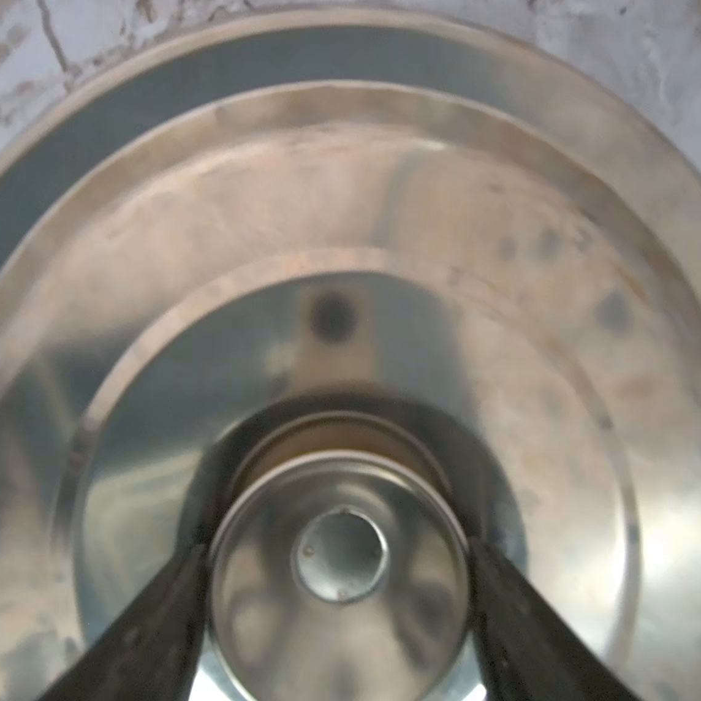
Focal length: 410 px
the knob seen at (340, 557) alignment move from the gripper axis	0.1 centimeters left, then 0.8 centimeters up
